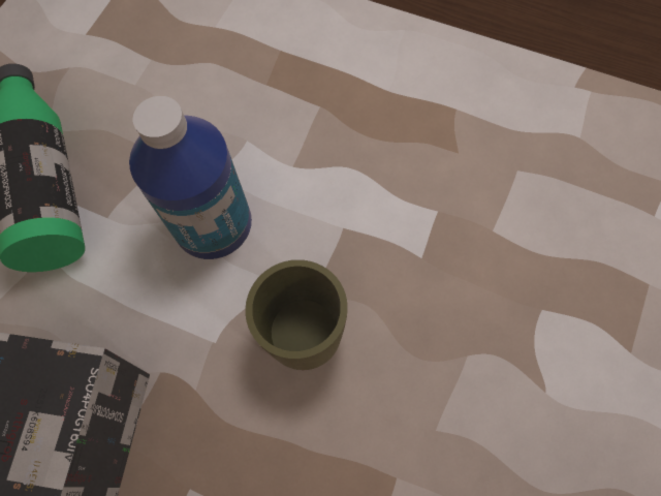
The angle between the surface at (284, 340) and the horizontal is 0 deg.
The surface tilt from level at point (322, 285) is 86 deg.
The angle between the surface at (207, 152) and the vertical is 34 deg.
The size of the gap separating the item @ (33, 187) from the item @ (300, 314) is 15.4cm.
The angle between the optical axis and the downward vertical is 22 deg.
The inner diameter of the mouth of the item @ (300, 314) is 6.0cm.
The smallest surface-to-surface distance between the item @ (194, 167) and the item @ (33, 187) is 6.6cm.
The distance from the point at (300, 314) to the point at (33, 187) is 22.8cm.
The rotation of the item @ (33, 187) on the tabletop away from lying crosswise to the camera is 71 deg.
